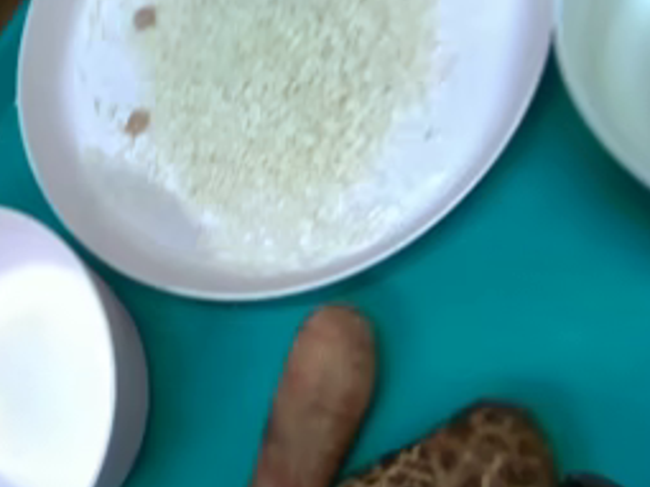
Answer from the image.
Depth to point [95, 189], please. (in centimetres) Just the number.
29.3
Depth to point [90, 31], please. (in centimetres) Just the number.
30.7
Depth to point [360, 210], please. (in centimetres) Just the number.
26.5
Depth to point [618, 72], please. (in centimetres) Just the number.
22.0
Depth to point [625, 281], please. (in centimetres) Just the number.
25.0
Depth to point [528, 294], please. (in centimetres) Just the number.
25.5
